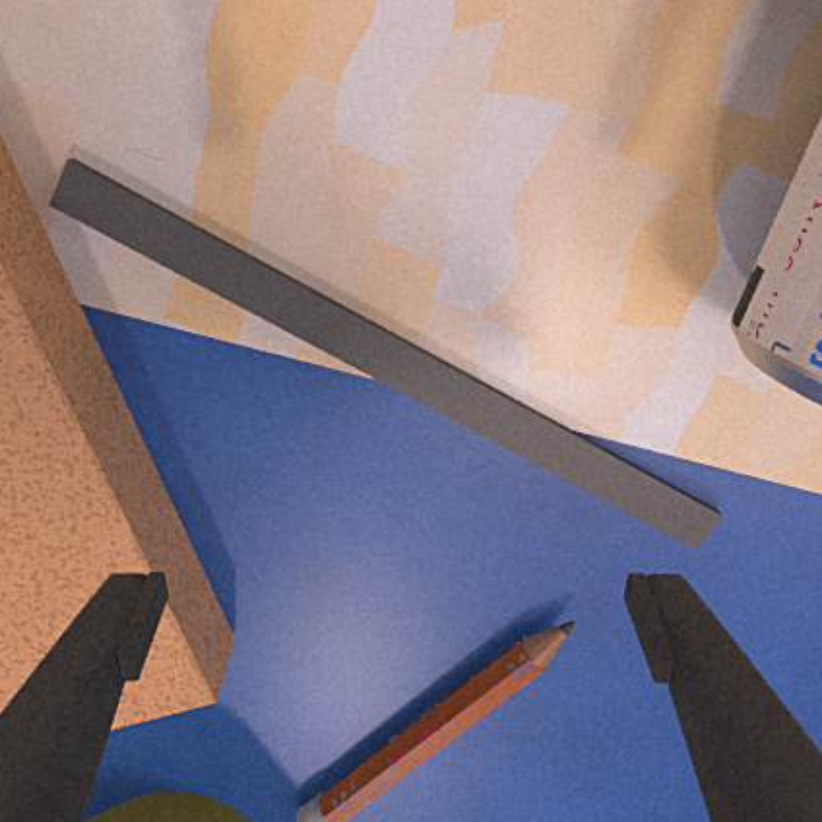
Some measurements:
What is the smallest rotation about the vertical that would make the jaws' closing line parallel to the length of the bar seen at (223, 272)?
~30°

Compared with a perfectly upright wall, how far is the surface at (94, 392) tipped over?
~0°

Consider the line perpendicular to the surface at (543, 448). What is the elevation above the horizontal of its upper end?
~90°

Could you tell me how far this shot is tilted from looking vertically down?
~23°

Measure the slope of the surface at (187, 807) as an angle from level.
~90°

